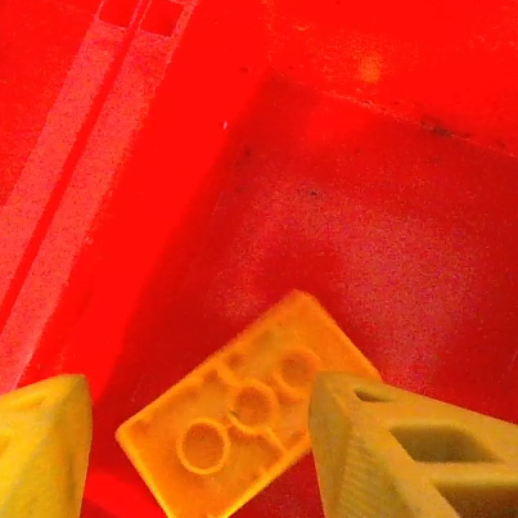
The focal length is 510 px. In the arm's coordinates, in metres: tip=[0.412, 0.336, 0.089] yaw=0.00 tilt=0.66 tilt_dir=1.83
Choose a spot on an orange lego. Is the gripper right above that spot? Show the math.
Orange lego: pixel (210, 444)
Going straight down, the gripper lands at: (223, 376)
Gap right in the image ≈ -0.003 m
Gap up in the image ≈ -0.016 m
Image right, in the arm's axes = (cos(yaw), sin(yaw)) = (cos(0.00), sin(0.00)) = (1.000, 0.000)
Image up, in the arm's axes = (-sin(yaw), cos(yaw)) = (0.000, 1.000)
Move = gap right × image right + gap up × image up = -0.003 × (1.000, 0.000) + (-0.016) × (0.000, 1.000) = (-0.003, -0.016) m
Target = tip + move = (0.412, 0.336) + (-0.003, -0.016) = (0.409, 0.320) m
Distance to move = √((-0.003)² + (-0.016)²) = 0.016 m
Lined up (within 0.02 m)? 0.016 < 0.02, so yes
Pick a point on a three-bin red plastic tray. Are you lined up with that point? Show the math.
Three-bin red plastic tray: pixel (86, 129)
Going straight down, the gripper lands at: (223, 376)
Gap right in the image ≈ -0.020 m
Gap up in the image ≈ 0.051 m
Image right, in the arm's axes = (cos(yaw), sin(yaw)) = (cos(0.00), sin(0.00)) = (1.000, 0.000)
Image up, in the arm's axes = (-sin(yaw), cos(yaw)) = (0.000, 1.000)
Move = gap right × image right + gap up × image up = -0.020 × (1.000, 0.000) + 0.051 × (0.000, 1.000) = (-0.020, 0.051) m
Target = tip + move = (0.412, 0.336) + (-0.020, 0.051) = (0.392, 0.387) m
Distance to move = √((-0.020)² + 0.051²) = 0.055 m
Lined up (within 0.02 m)? 0.055 ≥ 0.02, so no
